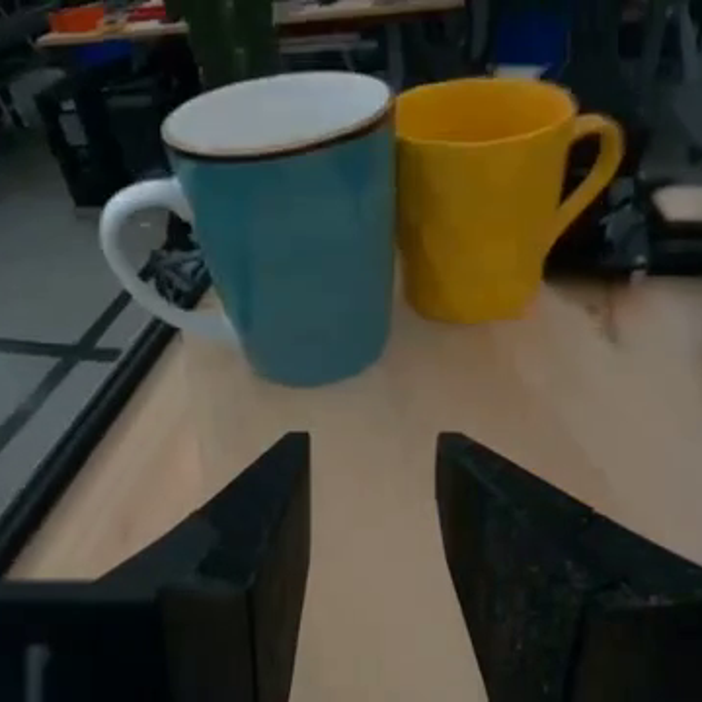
Query: Width across the blue mug seen at (279, 188), please. In centimetres, please. A rough figure will do.
Result: 12
Query: What's the distance to the blue mug seen at (279, 188) from the camera position in centimetres? A rough figure will do.
Result: 22
